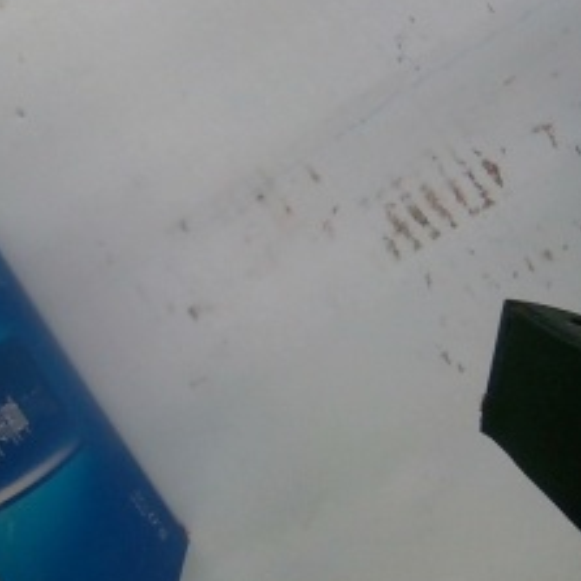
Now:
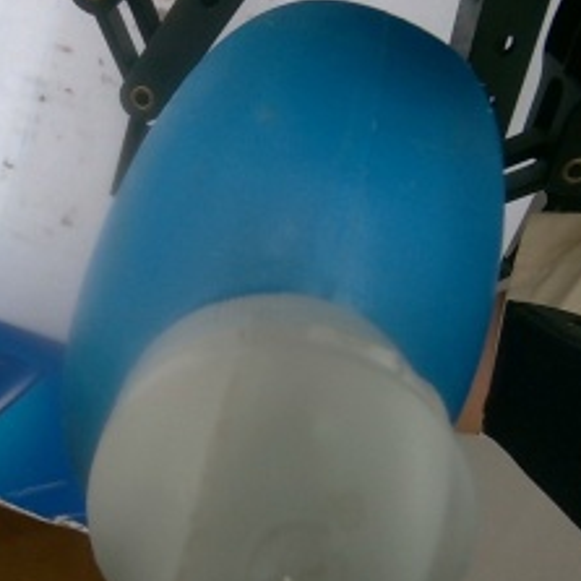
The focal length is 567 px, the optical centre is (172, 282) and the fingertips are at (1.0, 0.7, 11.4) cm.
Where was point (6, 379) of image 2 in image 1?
[55, 434]
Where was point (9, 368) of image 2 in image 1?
[59, 420]
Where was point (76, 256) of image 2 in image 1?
[179, 350]
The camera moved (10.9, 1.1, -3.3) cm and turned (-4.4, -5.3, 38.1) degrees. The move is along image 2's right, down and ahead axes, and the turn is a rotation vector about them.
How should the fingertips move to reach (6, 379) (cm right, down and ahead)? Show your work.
Match in image 1: (55, 434)
Lens distortion: small
Corrected for the turn = (55, 434) rotated by (4.4, 5.3, -38.1) degrees = (208, 412)
Shift in x = 208 - 6 = 202 px
Pixels from centre = 208 - 172 = 36 px
Depth = (focal length * move right - pixels from centre * move ahead) / shift = (567 * 10.9 - 36 * (-3.3)) / 202 = (6180.3 - (-118.8)) / 202 = 6299.1 / 202 = 31.2 cm
Right of the camera = (x - centre x) * depth / focal length = (6 - 172) * 31.2 / 567 = -9.1 cm
Down from the camera = (y - centre y) * depth / focal length = (379 - 282) * 31.2 / 567 = 5.3 cm
Offset = (right, down, depth) - fingertips = (-9.1, 5.3, 31.2) - (1.0, 0.7, 11.4) = (-10.1, 4.6, 19.8) cm
Would the fingertips close on that exact spot? no
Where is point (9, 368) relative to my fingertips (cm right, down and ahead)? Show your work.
Match in image 1: (59, 420)
Lens distortion: small
Corrected for the turn = (59, 420) rotated by (4.4, 5.3, -38.1) degrees = (203, 399)
Shift in x = 203 - 9 = 194 px
Pixels from centre = 203 - 172 = 31 px
Depth = (focal length * move right - pixels from centre * move ahead) / shift = (567 * 10.9 - 31 * (-3.3)) / 194 = (6180.3 - (-102.3)) / 194 = 6282.6 / 194 = 32.4 cm
Right of the camera = (x - centre x) * depth / focal length = (9 - 172) * 32.4 / 567 = -9.3 cm
Down from the camera = (y - centre y) * depth / focal length = (368 - 282) * 32.4 / 567 = 4.9 cm
Offset = (right, down, depth) - fingertips = (-9.3, 4.9, 32.4) - (1.0, 0.7, 11.4) = (-10.3, 4.2, 21.0) cm
Would the fingertips close on that exact spot? no
